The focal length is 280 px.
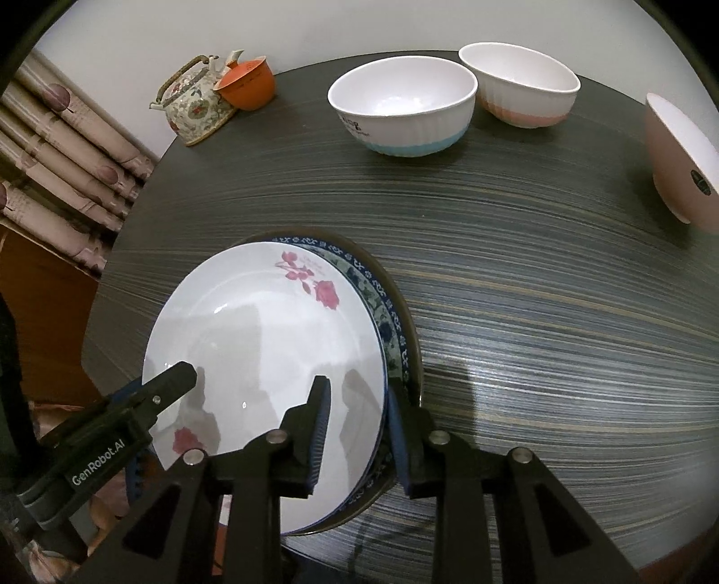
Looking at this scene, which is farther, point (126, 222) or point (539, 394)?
point (126, 222)

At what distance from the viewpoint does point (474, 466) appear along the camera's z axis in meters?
0.062

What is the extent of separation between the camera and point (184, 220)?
26.8cm

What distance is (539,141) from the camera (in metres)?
0.171

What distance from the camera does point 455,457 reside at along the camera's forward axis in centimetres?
6.7

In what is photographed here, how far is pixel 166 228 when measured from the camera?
0.278 m

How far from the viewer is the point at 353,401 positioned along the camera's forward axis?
0.133 metres

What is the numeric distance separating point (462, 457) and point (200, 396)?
17.0cm

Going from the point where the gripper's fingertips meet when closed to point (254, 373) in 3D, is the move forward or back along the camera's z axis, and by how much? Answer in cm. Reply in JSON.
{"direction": "forward", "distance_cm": 3.4}

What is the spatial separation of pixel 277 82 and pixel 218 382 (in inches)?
18.30

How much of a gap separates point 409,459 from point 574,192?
223 millimetres

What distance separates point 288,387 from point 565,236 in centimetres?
20.9

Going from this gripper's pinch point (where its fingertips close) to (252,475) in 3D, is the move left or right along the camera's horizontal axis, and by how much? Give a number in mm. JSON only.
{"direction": "left", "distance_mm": 28}

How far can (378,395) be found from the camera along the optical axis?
0.123 metres

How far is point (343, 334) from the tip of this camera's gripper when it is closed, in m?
0.028

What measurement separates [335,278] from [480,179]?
0.138 m

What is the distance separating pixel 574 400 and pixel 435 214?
152 millimetres

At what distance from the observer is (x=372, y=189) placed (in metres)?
0.199

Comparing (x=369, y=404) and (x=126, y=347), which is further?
(x=126, y=347)

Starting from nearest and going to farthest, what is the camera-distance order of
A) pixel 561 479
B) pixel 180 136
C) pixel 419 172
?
1. pixel 561 479
2. pixel 419 172
3. pixel 180 136

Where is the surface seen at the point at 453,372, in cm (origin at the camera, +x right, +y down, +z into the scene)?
(5.6, 3.5, 14.5)

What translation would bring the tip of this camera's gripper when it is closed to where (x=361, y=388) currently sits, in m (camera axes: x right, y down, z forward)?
(0.003, 0.002, 0.002)

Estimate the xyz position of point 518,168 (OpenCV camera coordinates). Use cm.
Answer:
(13.0, -11.2, 16.9)

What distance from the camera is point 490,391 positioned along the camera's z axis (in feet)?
0.444

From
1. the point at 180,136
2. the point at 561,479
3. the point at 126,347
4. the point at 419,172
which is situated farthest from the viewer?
the point at 180,136

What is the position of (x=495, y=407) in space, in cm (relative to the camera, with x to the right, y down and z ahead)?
(7.8, 5.4, 13.2)

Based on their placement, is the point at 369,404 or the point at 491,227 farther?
the point at 491,227
